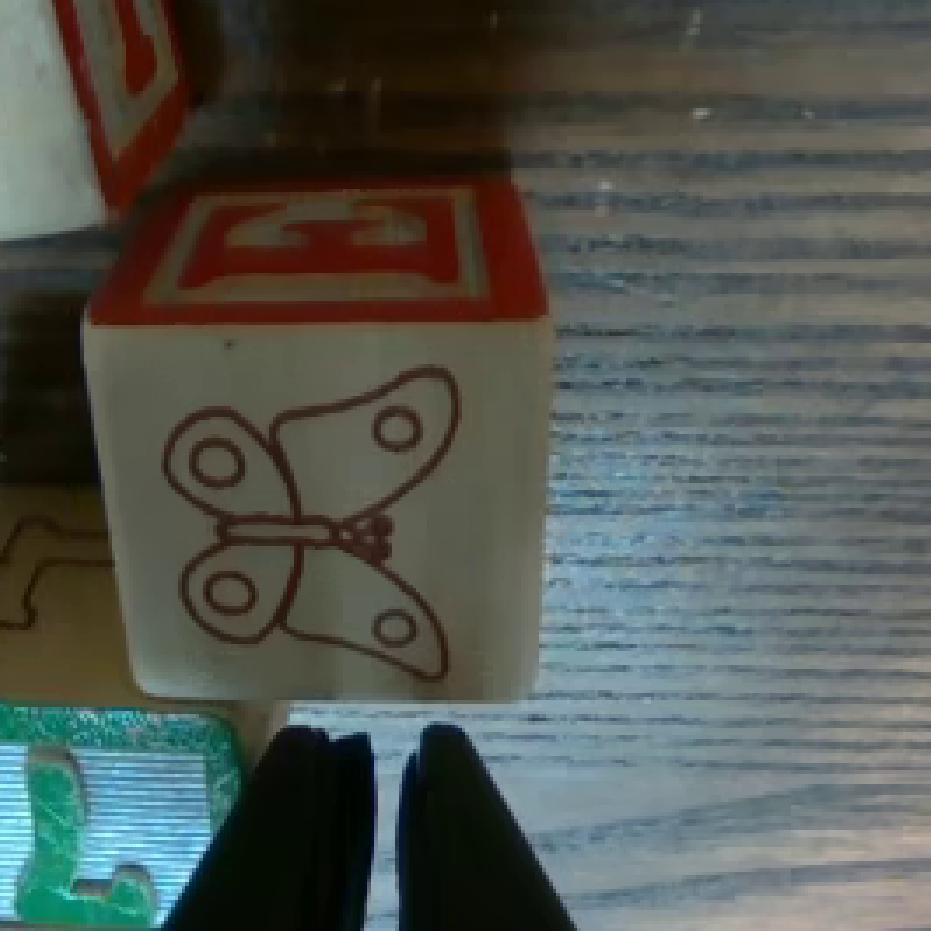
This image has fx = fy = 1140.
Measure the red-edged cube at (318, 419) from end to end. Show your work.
True size: about 3.9 cm
Opposite edges: (318, 183), (318, 694)
Apparent size = 694 - 183 = 511 px
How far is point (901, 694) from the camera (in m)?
0.117
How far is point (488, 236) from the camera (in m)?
0.082
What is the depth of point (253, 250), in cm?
8.2
